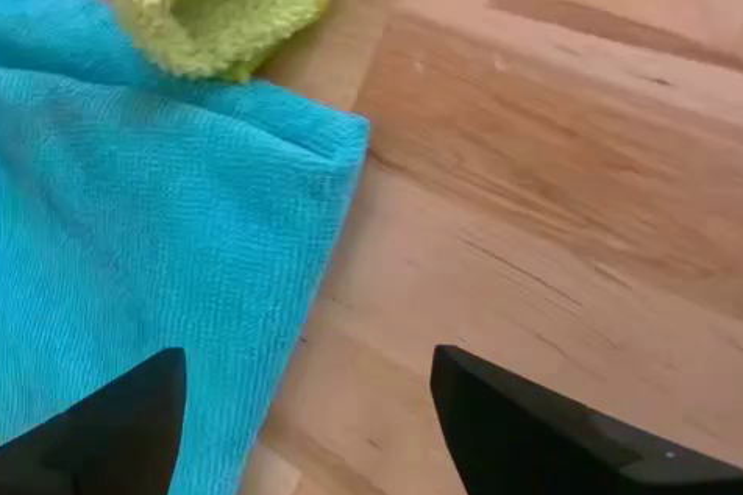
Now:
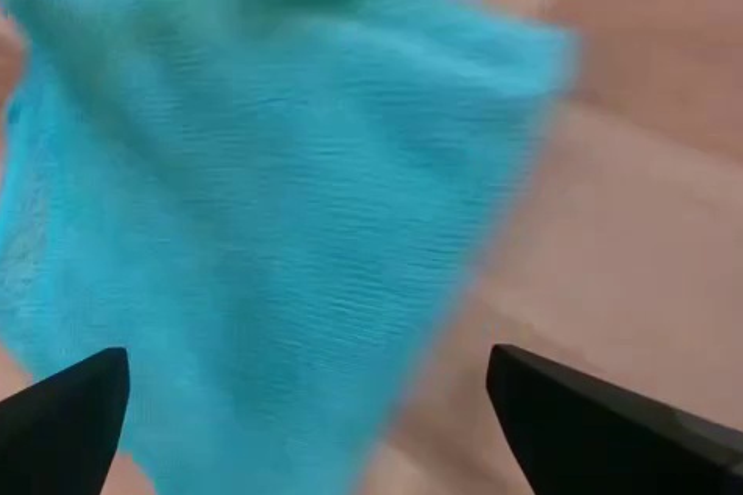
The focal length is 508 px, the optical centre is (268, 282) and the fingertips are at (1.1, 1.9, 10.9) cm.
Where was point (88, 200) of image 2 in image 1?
[13, 252]
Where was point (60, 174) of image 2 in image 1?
out of view
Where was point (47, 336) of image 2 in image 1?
out of view
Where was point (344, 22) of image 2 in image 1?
[207, 106]
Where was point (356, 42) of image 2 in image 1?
[213, 125]
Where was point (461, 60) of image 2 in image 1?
[288, 140]
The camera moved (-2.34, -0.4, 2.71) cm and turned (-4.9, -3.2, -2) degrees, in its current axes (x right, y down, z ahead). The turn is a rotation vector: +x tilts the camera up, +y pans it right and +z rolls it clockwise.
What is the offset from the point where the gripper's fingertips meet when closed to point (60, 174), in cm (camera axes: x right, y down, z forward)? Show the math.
In image 1: out of view, so can't triangulate
Estimated depth ≈ 17.1 cm
Right of the camera = (x - centre x) * depth / focal length = (60 - 268) * 17.1 / 508 = -7.0 cm
Down from the camera = (y - centre y) * depth / focal length = (174 - 282) * 17.1 / 508 = -3.6 cm
From the fingertips = (right, down, depth) - fingertips = (-7.0, -3.6, 17.1) - (1.1, 1.9, 10.9) = (-8.1, -5.5, 6.2) cm
Between the fingers? no
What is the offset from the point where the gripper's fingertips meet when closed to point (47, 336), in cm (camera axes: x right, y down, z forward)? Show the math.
In image 1: out of view, so can't triangulate
Estimated depth ≈ 18.5 cm
Right of the camera = (x - centre x) * depth / focal length = (47 - 268) * 18.5 / 508 = -8.0 cm
Down from the camera = (y - centre y) * depth / focal length = (336 - 282) * 18.5 / 508 = 2.0 cm
From the fingertips = (right, down, depth) - fingertips = (-8.0, 2.0, 18.5) - (1.1, 1.9, 10.9) = (-9.1, 0.1, 7.6) cm
Between the fingers? no
